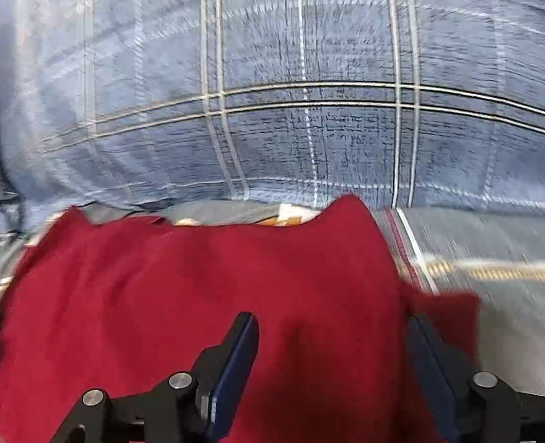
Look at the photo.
the red garment at (221, 295) or the spot at pixel (263, 145) farther away: the spot at pixel (263, 145)
